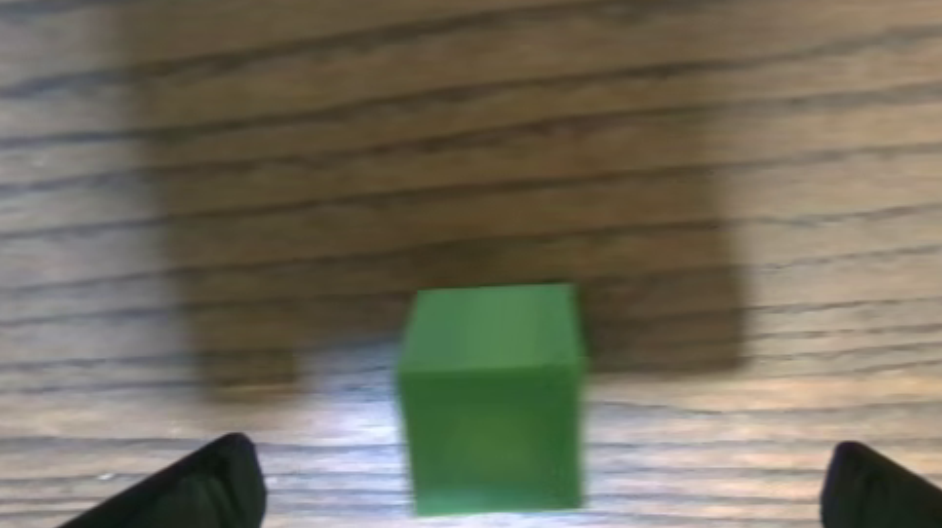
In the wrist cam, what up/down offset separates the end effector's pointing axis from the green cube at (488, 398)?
Looks like 17 mm up.
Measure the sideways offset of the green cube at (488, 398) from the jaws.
About 7 mm left, I think.
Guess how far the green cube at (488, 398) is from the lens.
90 mm from the camera.
